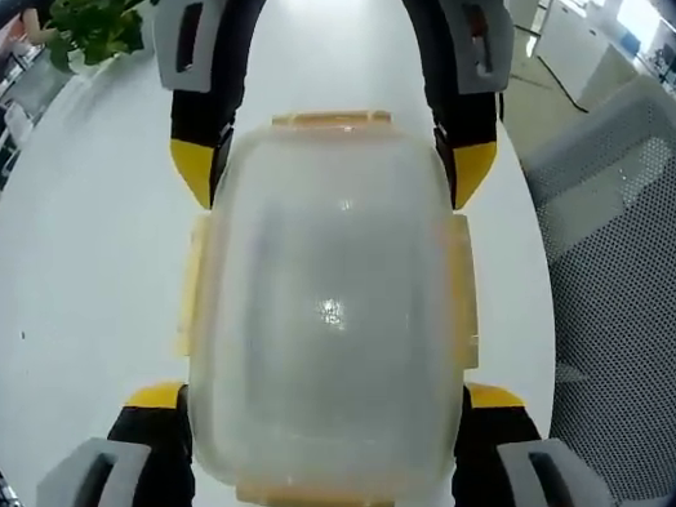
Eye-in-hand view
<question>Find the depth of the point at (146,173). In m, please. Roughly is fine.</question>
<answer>Approx. 0.22 metres</answer>
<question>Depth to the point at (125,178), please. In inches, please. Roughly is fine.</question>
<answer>Approx. 9 inches</answer>
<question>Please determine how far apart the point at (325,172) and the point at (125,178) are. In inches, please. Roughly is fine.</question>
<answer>Approx. 9 inches</answer>
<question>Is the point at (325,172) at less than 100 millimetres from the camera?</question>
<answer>No</answer>
